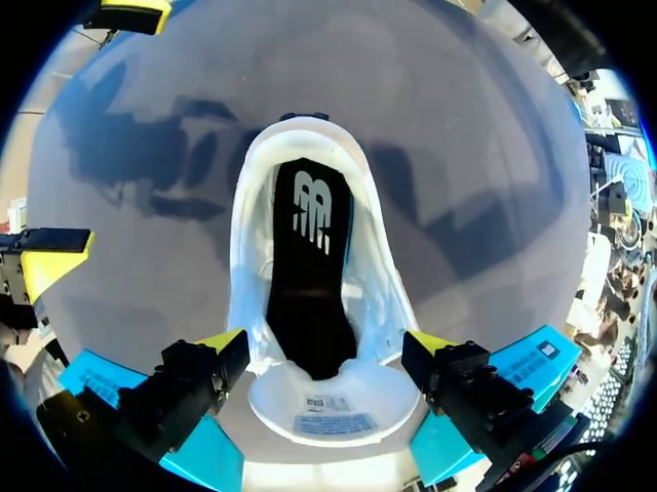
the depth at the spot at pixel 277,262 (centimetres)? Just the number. 16.6
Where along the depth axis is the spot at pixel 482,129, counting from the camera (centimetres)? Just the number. 18.5
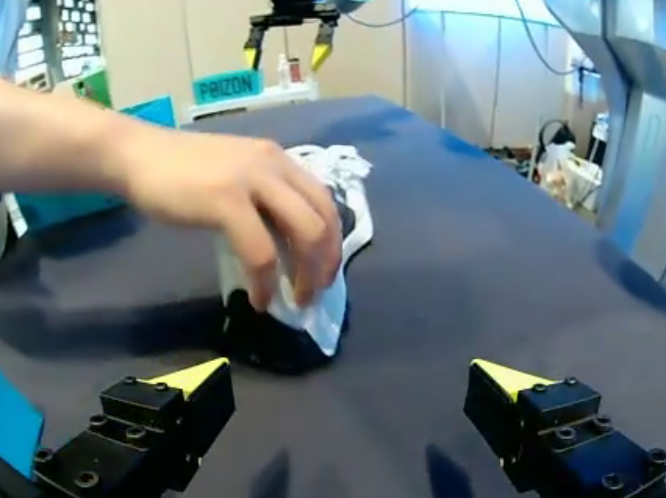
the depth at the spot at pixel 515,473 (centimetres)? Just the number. 6.2
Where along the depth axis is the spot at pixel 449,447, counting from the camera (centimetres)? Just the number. 16.9
